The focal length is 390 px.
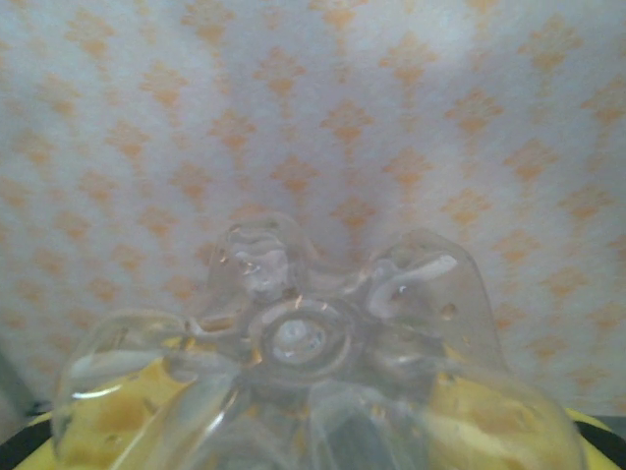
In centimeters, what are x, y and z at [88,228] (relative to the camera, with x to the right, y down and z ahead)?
(-34.0, -1.0, 58.4)

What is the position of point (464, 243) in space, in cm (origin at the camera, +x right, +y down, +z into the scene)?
(20.4, 1.1, 51.5)

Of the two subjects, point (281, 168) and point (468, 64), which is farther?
point (281, 168)

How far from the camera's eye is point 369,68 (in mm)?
420

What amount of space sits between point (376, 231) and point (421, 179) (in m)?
0.093

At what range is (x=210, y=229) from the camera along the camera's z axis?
557 mm

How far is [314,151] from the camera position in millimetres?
477

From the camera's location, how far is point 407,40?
1.315 ft

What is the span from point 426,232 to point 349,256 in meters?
0.112

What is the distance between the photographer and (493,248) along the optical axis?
51.3cm

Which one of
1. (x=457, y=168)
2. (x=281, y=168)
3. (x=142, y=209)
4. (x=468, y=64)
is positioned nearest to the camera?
(x=468, y=64)

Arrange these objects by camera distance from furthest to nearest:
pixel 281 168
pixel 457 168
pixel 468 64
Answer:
pixel 281 168 → pixel 457 168 → pixel 468 64

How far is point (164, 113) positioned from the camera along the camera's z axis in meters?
0.477

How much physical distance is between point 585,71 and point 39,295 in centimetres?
85.8

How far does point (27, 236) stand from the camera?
607 mm

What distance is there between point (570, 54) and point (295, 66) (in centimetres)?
28.8

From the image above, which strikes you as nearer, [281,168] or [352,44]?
[352,44]

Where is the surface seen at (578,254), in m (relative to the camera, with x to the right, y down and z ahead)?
(0.352, 0.025, 0.501)

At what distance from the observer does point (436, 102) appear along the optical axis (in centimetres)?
42.8

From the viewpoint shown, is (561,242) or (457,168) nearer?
(457,168)

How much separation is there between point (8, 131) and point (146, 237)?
0.736ft

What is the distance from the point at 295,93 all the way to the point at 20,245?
0.515 meters

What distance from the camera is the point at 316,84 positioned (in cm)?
43.5
